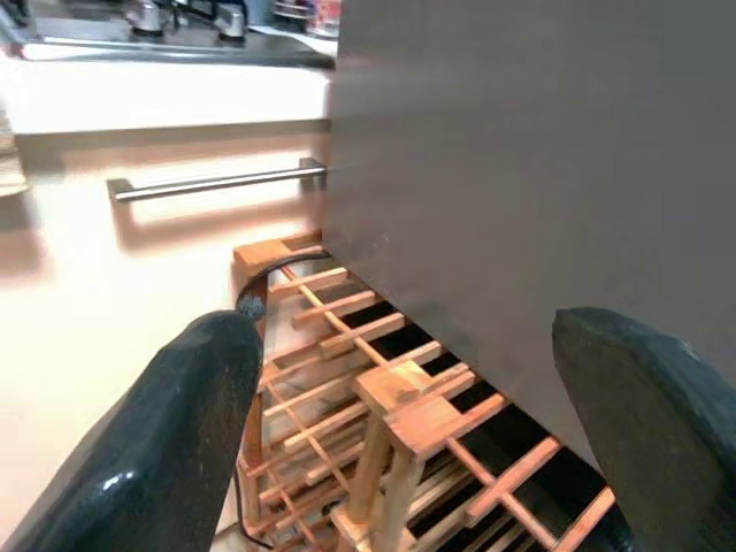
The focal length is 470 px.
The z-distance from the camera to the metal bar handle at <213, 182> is 0.40 meters.
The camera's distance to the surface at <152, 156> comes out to 0.37 meters.
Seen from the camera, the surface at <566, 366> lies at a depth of 0.10 meters.
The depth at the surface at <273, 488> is 0.69 meters.
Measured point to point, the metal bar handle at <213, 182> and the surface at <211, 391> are 0.36 meters apart.
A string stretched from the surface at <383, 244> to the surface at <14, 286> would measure 0.30 meters.
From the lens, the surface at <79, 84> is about 0.31 meters away.
